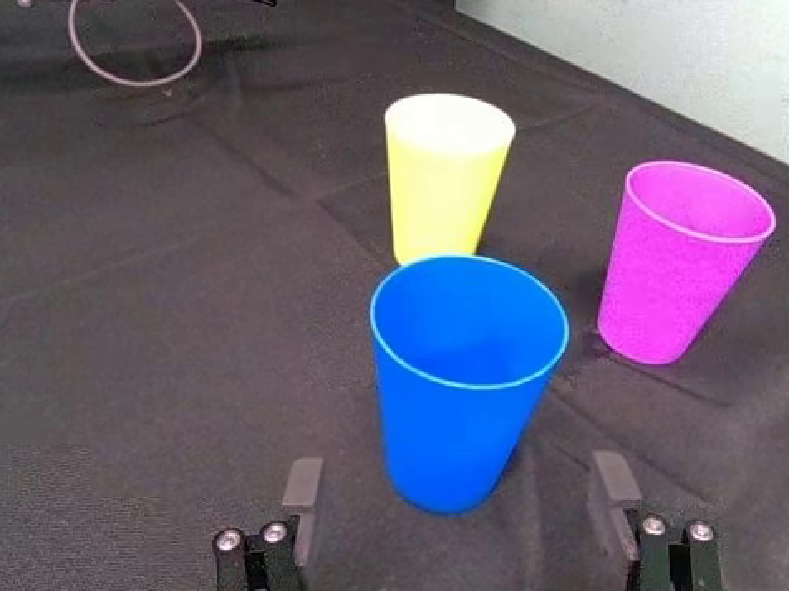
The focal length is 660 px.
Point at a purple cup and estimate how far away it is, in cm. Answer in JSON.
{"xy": [728, 221], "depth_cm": 30.5}
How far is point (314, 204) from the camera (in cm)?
40.2
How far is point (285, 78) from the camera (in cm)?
54.5
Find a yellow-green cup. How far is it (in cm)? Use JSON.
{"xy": [469, 134], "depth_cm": 34.1}
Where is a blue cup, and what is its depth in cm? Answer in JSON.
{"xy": [469, 331], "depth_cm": 25.3}
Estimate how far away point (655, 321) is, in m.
0.29
